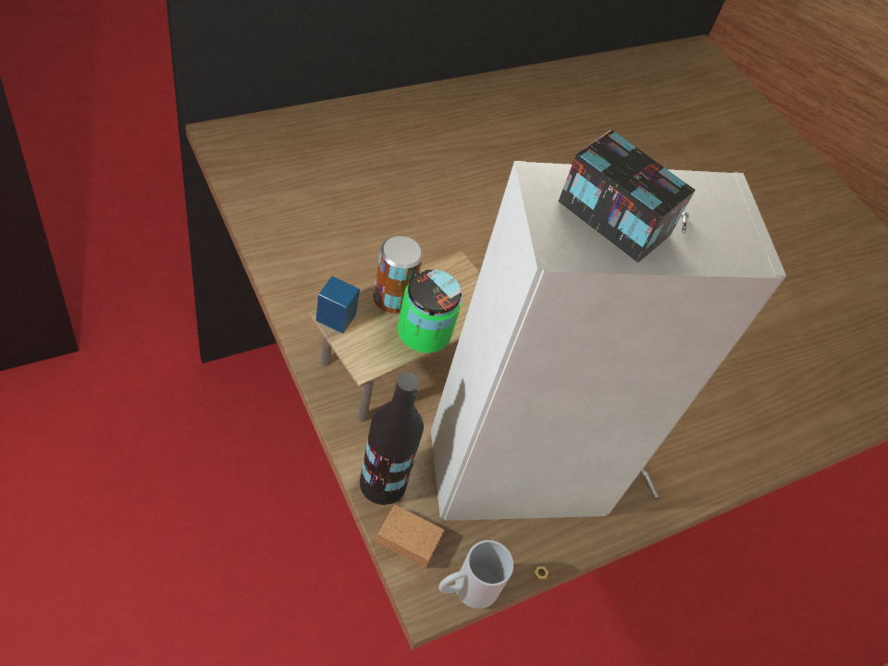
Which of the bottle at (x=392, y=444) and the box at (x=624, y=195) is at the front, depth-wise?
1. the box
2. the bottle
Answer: 1
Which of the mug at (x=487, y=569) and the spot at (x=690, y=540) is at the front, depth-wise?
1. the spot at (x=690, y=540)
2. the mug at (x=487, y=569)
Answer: 2
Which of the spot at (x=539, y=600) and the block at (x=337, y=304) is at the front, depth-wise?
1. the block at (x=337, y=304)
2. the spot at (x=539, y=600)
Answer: 1
